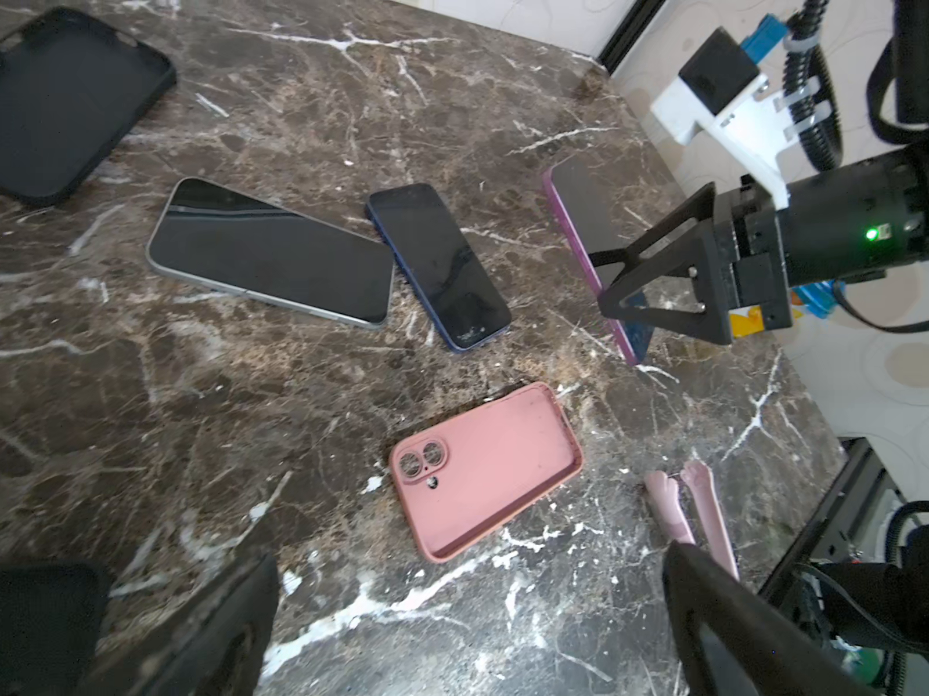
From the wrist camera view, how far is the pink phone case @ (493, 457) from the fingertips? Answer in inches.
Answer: around 7.6 inches
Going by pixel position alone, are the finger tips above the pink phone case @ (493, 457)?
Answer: no
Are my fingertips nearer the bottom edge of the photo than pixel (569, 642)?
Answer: no
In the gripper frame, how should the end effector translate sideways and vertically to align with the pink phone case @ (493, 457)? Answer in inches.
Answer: right: 0.8 inches / down: 4.2 inches
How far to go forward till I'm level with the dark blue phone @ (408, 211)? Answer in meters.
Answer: around 0.284 meters
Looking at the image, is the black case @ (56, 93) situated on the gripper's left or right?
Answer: left
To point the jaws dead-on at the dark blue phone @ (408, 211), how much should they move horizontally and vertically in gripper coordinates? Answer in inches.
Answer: left: 1.9 inches / up: 1.4 inches
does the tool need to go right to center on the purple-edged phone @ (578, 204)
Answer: yes
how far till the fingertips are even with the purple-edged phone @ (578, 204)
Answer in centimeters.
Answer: around 22.5 centimeters
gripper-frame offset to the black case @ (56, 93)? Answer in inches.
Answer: left: 10.2 inches / up: 4.4 inches / forward: 9.1 inches
